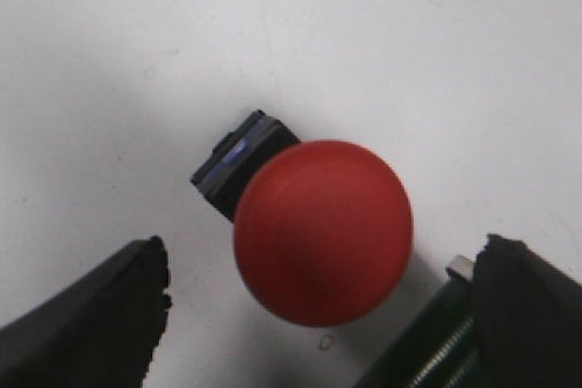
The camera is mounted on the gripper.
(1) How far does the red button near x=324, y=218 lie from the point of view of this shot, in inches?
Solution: 4.6
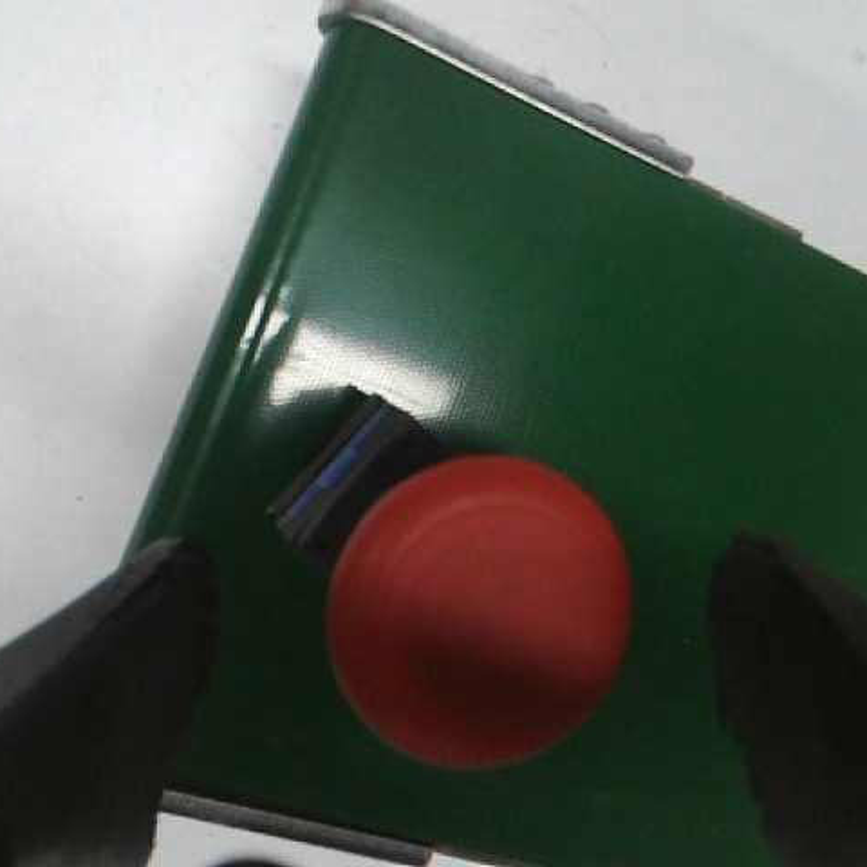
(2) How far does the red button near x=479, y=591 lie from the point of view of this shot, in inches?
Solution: 5.1
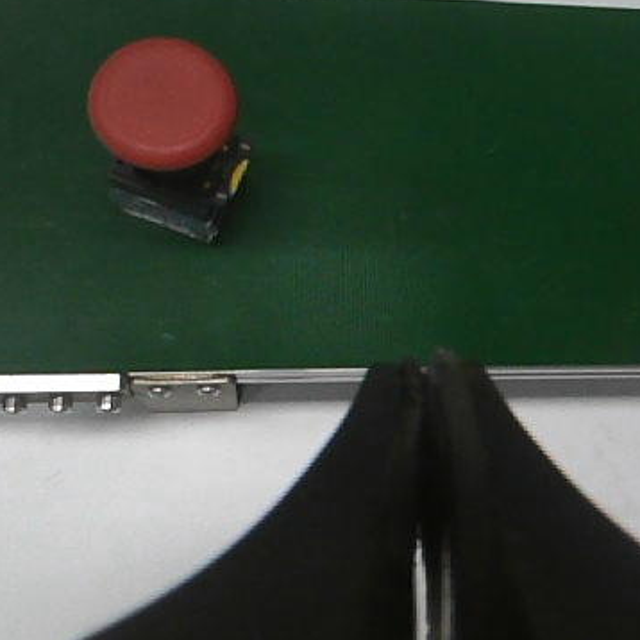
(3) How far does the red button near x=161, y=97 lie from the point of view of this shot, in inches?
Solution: 9.6
